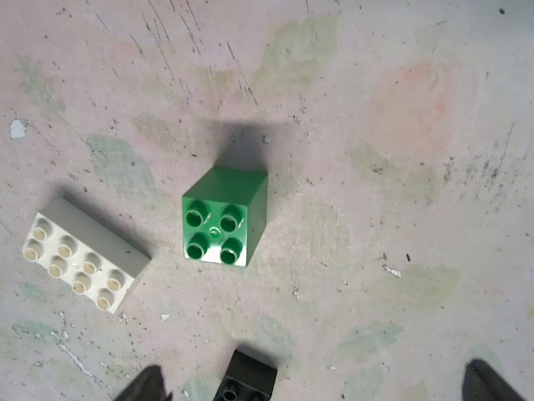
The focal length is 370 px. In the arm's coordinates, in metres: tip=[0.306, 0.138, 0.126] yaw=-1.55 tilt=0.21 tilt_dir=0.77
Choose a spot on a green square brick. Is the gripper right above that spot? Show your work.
Green square brick: at (223, 217)
Where the gripper would land: (338, 195)
Gap right in the picture ≈ -0.049 m
Gap up in the picture ≈ 0.003 m
Picture right, in the arm's axes = (cos(yaw), sin(yaw)) = (cos(-1.55), sin(-1.55)) = (0.021, -1.000)
Picture up, in the arm's axes = (-sin(yaw), cos(yaw)) = (1.000, 0.021)
Move = gap right * picture right + gap up * picture up = -0.049 * (0.021, -1.000) + 0.003 * (1.000, 0.021) = (0.002, 0.049) m
New position = tip + move = (0.306, 0.138) + (0.002, 0.049) = (0.308, 0.187) m
Distance to move = sqrt(0.002^2 + 0.049^2) = 0.049 m
Lined up (within 0.02 m)? 0.049 >= 0.02, so no
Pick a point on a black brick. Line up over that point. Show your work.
Black brick: at (245, 388)
Where the gripper would land: (338, 195)
Gap right in the picture ≈ -0.051 m
Gap up in the picture ≈ -0.117 m
Picture right, in the arm's axes = (cos(yaw), sin(yaw)) = (cos(-1.55), sin(-1.55)) = (0.021, -1.000)
Picture up, in the arm's axes = (-sin(yaw), cos(yaw)) = (1.000, 0.021)
Move = gap right * picture right + gap up * picture up = -0.051 * (0.021, -1.000) + (-0.117) * (1.000, 0.021) = (-0.118, 0.049) m
New position = tip + move = (0.306, 0.138) + (-0.118, 0.049) = (0.188, 0.187) m
Distance to move = sqrt((-0.118)^2 + 0.049^2) = 0.128 m
Lined up to begin with (within 0.02 m)? 0.128 >= 0.02, so no
